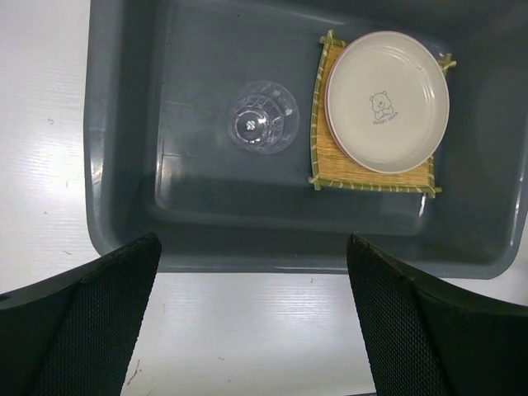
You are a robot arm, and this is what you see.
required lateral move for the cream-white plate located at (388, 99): right
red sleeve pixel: not in frame
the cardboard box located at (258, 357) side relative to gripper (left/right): no cardboard box visible
